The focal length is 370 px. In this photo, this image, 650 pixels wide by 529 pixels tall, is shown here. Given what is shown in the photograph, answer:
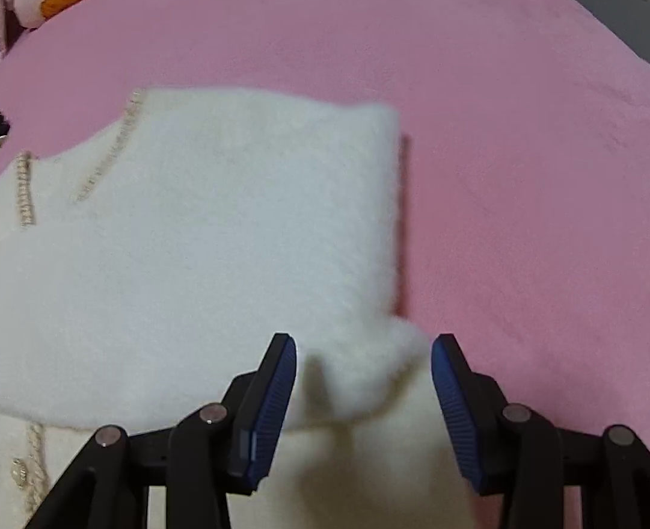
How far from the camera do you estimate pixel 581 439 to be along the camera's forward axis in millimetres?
63

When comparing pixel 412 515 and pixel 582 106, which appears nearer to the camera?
pixel 412 515

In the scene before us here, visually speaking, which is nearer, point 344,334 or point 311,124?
point 344,334

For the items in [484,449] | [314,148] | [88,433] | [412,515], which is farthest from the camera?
[314,148]

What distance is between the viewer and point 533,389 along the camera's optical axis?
149mm

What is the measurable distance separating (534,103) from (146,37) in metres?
0.516

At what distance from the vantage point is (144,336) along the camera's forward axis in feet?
0.634

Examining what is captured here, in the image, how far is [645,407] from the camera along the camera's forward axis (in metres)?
0.130

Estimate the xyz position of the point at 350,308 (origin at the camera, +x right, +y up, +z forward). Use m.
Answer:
(0.012, -0.021, 0.174)

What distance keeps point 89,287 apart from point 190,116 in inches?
6.22

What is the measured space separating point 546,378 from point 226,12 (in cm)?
53.9

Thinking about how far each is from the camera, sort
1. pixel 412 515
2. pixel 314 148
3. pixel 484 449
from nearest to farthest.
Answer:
pixel 484 449, pixel 412 515, pixel 314 148

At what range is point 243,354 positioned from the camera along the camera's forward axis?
17.7cm

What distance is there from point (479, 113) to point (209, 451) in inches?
10.66

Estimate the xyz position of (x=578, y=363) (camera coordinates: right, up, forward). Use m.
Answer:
(0.125, -0.052, 0.149)

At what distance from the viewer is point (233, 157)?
0.248 meters

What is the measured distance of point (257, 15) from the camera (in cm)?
38.6

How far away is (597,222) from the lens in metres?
0.183

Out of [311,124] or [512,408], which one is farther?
[311,124]

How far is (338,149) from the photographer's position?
0.764 ft

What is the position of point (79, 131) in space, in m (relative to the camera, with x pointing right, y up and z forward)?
(-0.280, 0.142, 0.327)

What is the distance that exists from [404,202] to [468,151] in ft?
0.209

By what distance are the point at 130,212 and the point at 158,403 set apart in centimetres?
14.0
